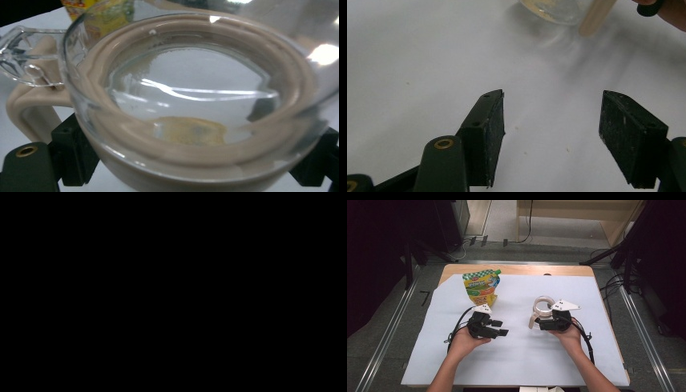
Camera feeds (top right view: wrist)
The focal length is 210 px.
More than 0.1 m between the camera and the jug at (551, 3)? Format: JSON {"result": true}
